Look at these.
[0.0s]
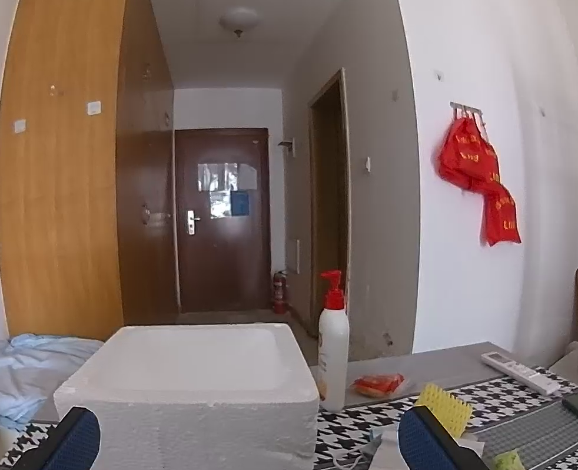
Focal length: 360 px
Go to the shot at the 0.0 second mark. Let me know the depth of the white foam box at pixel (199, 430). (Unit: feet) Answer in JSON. {"answer_ft": 0.6}
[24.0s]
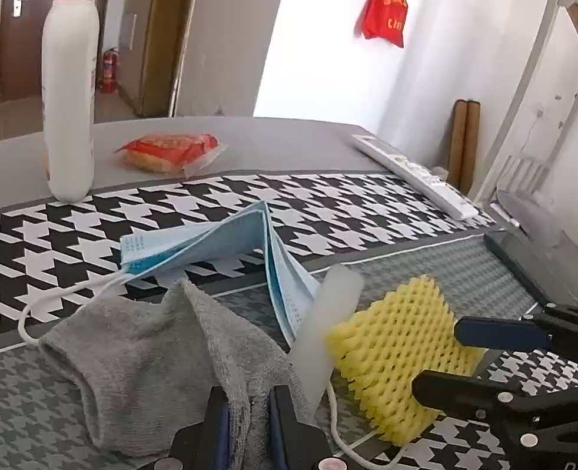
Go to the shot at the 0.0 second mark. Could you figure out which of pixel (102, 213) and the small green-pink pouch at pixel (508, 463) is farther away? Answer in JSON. {"answer": "pixel (102, 213)"}
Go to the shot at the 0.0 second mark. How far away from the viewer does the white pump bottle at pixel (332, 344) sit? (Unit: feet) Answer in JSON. {"answer_ft": 1.6}
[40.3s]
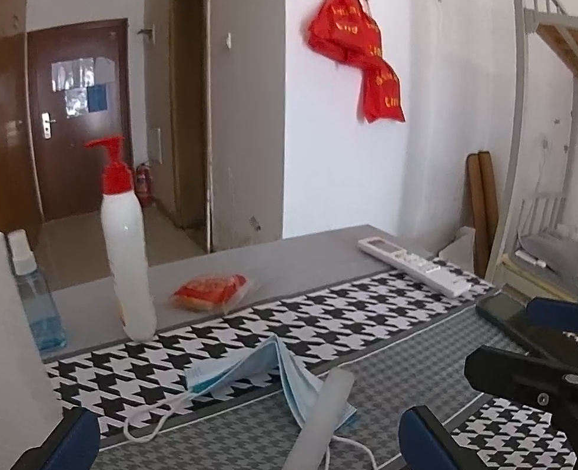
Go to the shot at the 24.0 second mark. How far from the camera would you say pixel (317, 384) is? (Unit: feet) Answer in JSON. {"answer_ft": 0.5}
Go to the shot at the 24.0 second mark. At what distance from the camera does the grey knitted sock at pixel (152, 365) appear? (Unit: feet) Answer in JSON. {"answer_ft": 0.4}
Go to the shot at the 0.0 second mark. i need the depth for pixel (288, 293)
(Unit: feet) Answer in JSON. {"answer_ft": 12.8}
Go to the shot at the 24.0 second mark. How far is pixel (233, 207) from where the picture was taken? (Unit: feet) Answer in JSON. {"answer_ft": 0.9}
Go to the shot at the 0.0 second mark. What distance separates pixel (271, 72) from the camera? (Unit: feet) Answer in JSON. {"answer_ft": 11.7}
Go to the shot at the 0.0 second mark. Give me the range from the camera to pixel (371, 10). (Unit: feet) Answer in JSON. {"answer_ft": 5.8}
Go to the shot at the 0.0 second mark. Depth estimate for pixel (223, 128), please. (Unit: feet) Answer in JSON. {"answer_ft": 12.8}
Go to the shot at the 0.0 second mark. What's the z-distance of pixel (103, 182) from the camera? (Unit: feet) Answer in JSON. {"answer_ft": 4.4}
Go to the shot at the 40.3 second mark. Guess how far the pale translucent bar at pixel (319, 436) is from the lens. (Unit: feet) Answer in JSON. {"answer_ft": 0.7}
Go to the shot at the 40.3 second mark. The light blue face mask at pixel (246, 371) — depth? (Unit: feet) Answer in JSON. {"answer_ft": 0.9}
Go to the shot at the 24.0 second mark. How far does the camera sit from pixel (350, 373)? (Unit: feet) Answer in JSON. {"answer_ft": 0.5}
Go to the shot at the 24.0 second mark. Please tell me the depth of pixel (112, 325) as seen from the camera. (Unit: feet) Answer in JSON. {"answer_ft": 0.4}
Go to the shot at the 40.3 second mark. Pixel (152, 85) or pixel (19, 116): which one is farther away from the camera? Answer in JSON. {"answer": "pixel (152, 85)"}
